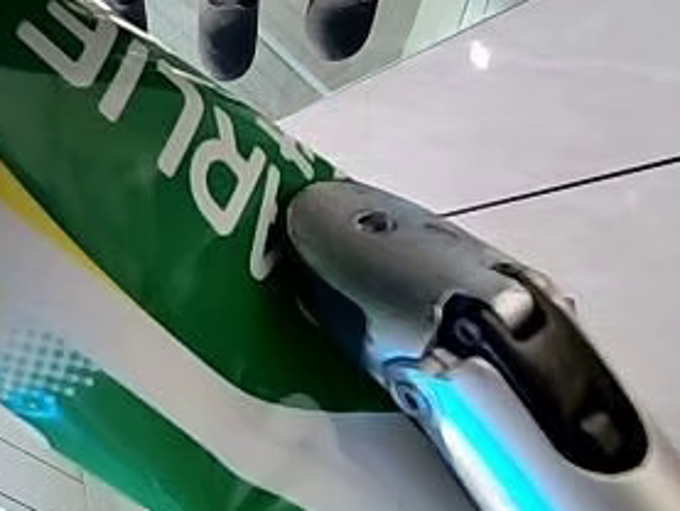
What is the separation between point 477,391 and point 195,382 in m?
0.046

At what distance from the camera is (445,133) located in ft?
2.286

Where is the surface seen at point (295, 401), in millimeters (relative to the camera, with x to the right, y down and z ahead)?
(-8, 26, 141)

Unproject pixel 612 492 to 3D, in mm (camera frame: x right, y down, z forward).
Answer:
(37, 33, 120)

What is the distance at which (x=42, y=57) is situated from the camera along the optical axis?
91 millimetres

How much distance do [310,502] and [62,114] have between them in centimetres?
8.3

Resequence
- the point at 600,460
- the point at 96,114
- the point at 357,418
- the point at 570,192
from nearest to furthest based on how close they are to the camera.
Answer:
the point at 96,114
the point at 600,460
the point at 357,418
the point at 570,192

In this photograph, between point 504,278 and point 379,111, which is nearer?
point 504,278

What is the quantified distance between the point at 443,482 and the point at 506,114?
54.3 cm

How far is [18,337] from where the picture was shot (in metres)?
0.086

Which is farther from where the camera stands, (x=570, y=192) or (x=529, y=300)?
(x=570, y=192)

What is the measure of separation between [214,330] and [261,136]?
0.116 feet

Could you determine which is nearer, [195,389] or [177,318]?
[177,318]

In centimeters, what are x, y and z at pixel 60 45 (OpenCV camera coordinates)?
(-3.5, -2.7, 9.3)

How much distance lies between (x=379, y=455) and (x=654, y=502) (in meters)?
0.044

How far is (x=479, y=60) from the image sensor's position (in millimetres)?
628

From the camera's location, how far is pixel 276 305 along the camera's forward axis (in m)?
0.139

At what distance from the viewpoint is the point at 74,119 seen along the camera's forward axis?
0.299ft

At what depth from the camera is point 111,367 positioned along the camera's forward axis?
90 millimetres

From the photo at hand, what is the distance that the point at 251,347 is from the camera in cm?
13.6

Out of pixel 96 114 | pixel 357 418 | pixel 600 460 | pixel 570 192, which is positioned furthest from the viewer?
pixel 570 192

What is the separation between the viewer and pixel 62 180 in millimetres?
87
